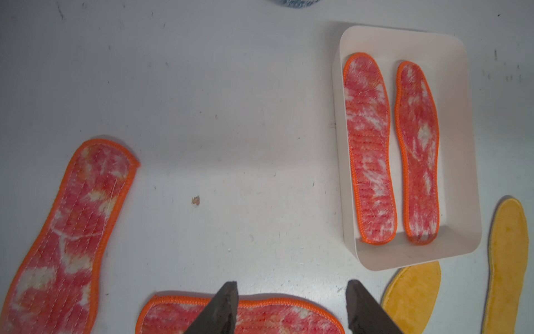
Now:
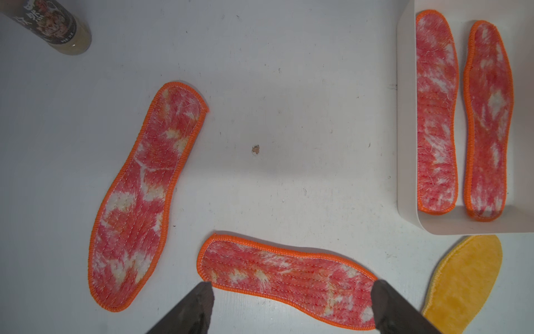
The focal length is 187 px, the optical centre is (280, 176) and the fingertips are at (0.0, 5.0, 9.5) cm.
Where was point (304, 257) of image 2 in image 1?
[254, 306]
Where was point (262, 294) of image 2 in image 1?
out of view
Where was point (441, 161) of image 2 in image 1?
[380, 194]
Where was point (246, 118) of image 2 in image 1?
[183, 169]
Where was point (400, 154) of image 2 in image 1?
[342, 191]
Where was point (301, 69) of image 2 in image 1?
[239, 114]
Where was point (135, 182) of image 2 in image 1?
[54, 254]
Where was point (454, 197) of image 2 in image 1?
[394, 226]
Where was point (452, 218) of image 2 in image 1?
[395, 245]
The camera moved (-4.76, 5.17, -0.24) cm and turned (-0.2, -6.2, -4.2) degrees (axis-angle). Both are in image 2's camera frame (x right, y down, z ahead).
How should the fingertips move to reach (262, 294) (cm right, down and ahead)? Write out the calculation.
Same point in image 1: out of view, so can't triangulate
Estimated depth ≈ 23.5 cm
Right of the camera ≈ -2.4 cm
Down from the camera ≈ 13.8 cm
Offset = (right, down, depth) - fingertips = (-2.4, 13.8, 23.5) - (0.0, 5.0, 9.5) = (-2.4, 8.8, 14.0) cm
Between the fingers? no
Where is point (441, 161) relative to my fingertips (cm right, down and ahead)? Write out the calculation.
Same point in image 1: (380, 194)
Lens distortion: small
Corrected for the turn = (380, 194) rotated by (0.2, 6.2, 4.2) degrees = (406, 203)
Shift in y = 203 - 161 = 42 px
Pixels from centre = 203 - 176 = 27 px
Depth = (focal length * move down - pixels from centre * move ahead) / shift = (187 * 5.17 - 27 * (-0.24)) / 42 = (966.79 - (-6.48)) / 42 = 973.27 / 42 = 23.2 cm
Right of the camera = (x - centre x) * depth / focal length = (441 - 280) * 23.2 / 187 = 20.0 cm
Down from the camera = (y - centre y) * depth / focal length = (161 - 176) * 23.2 / 187 = -1.9 cm
Offset = (right, down, depth) - fingertips = (20.0, -1.9, 23.2) - (0.0, 5.0, 9.5) = (20.0, -6.9, 13.7) cm
Between the fingers? no
